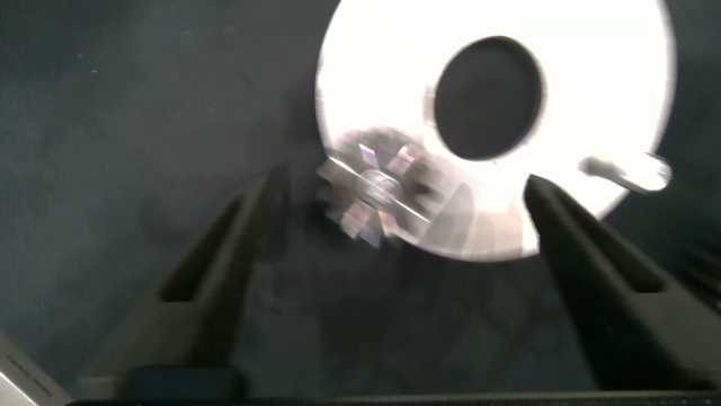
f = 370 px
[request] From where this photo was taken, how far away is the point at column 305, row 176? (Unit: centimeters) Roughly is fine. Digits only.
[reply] 16
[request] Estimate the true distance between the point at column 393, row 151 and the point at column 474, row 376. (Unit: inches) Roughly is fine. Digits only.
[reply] 5
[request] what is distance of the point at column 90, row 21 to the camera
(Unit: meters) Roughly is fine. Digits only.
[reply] 0.15
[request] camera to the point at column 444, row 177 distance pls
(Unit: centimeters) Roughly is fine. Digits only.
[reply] 15
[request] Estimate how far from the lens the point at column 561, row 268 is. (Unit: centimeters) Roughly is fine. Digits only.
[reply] 10
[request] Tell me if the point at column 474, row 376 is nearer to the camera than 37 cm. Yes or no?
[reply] yes
